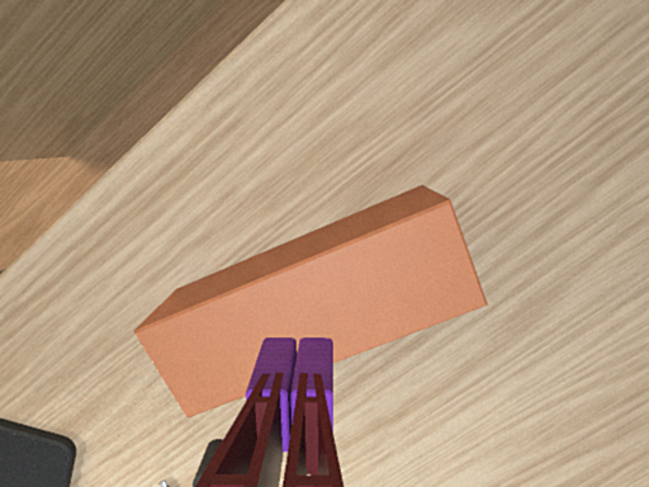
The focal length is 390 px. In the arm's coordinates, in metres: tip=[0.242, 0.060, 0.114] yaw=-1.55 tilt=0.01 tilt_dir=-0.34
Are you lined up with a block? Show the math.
Block: pixel (316, 293)
Spot straight below the gripper: (307, 297)
Gap right in the picture ≈ 0.003 m
Gap up in the picture ≈ 0.002 m
Picture right, in the arm's axes = (cos(yaw), sin(yaw)) = (cos(-1.55), sin(-1.55)) = (0.021, -1.000)
Picture up, in the arm's axes = (-sin(yaw), cos(yaw)) = (1.000, 0.021)
Move = gap right * picture right + gap up * picture up = 0.003 * (0.021, -1.000) + 0.002 * (1.000, 0.021) = (0.002, -0.003) m
New position = tip + move = (0.242, 0.060) + (0.002, -0.003) = (0.244, 0.057) m
Distance to move = sqrt(0.002^2 + (-0.003)^2) = 0.004 m
Lined up (within 0.02 m)? 0.004 < 0.02, so yes
